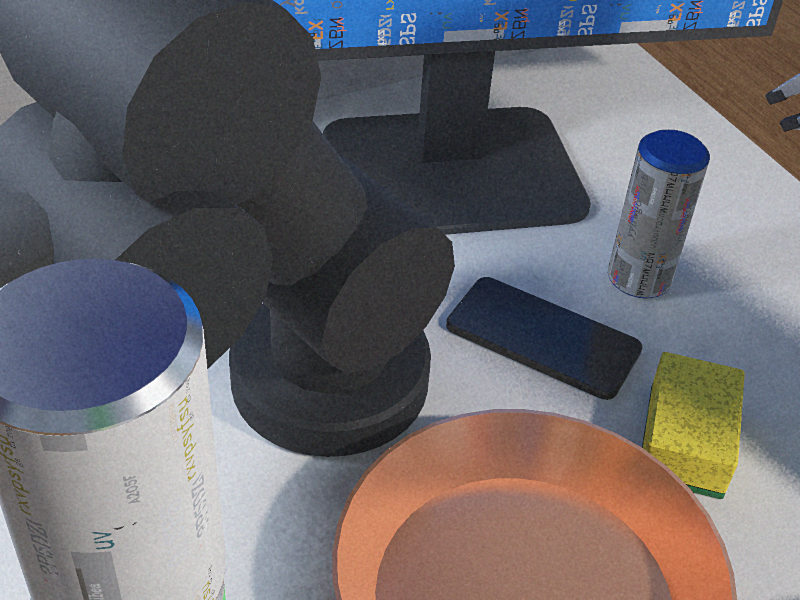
the monitor near (456, 87) observed depth (centimetres): 95
depth to point (705, 480) (centimetres): 75
d(the phone near (545, 337), the sponge near (696, 421)) (centimetres): 14
closer to viewer point (351, 526) vs the can near (657, 212): point (351, 526)
closer: the sponge near (696, 421) or point (524, 306): sponge near (696, 421)
est. distance point (54, 102) to the monitor near (456, 87) (centimetres): 48
depth at the phone near (545, 337) (centimetres): 85
